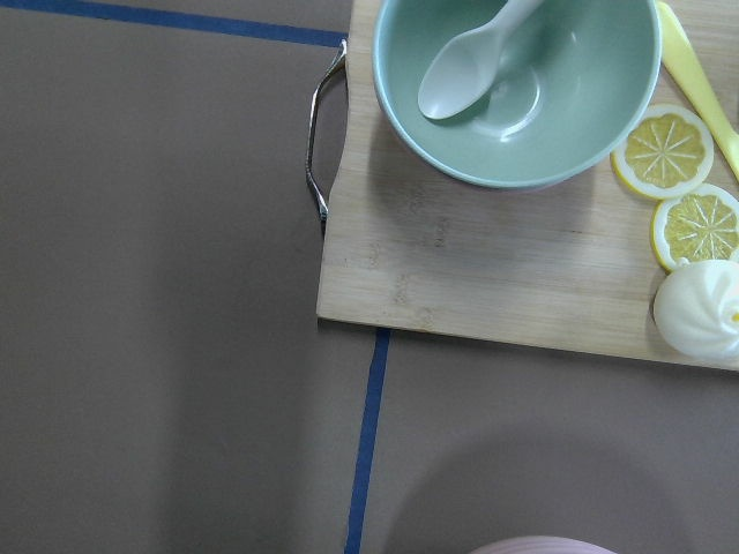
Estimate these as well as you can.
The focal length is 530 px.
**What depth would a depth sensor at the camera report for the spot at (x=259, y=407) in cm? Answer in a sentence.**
I'd estimate 34.5 cm.

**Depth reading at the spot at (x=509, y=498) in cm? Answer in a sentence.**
I'd estimate 34.1 cm.

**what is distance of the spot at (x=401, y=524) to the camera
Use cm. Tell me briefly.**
Looks like 34.3 cm.

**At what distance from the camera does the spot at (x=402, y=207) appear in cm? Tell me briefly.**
33.2 cm from the camera.

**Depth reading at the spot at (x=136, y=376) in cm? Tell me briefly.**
Roughly 34.7 cm from the viewpoint.

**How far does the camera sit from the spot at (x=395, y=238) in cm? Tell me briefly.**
33.3 cm.

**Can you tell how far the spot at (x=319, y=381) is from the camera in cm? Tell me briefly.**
About 34.3 cm.

